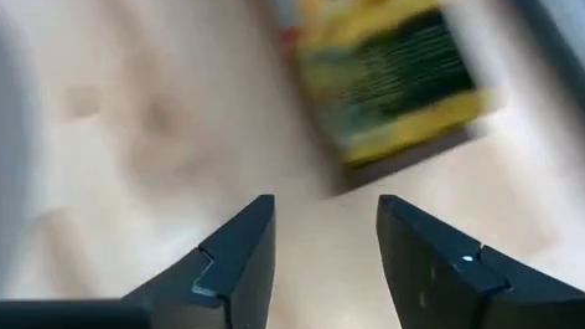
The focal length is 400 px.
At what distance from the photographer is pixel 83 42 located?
25.9 cm

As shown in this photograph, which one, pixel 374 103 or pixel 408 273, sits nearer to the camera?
pixel 408 273

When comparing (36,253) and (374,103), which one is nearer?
(374,103)

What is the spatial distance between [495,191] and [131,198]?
22.7 cm

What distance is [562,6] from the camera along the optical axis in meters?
0.271

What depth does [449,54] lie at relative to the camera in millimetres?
183

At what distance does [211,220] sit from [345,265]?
0.281 ft

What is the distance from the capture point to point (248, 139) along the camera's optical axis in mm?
255

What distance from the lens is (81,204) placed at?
246mm

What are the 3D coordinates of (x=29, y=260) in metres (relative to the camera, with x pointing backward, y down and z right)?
(-0.240, 0.056, -0.156)

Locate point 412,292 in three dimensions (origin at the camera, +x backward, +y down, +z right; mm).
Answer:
(-86, 27, 25)

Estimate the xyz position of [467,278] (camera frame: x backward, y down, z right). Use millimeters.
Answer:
(-65, 18, 28)

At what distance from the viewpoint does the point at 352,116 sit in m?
0.192

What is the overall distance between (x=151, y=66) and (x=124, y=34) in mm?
29

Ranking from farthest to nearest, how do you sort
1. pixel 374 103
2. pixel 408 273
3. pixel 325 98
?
1. pixel 325 98
2. pixel 374 103
3. pixel 408 273

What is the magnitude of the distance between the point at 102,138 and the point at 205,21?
0.328 ft

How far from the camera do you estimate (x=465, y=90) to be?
0.593ft

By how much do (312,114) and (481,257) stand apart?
19.3 centimetres

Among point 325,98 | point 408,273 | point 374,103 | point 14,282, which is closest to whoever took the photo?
point 408,273

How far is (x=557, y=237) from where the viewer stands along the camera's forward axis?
252 millimetres

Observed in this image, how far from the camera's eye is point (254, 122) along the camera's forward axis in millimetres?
256

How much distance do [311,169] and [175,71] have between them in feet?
0.355
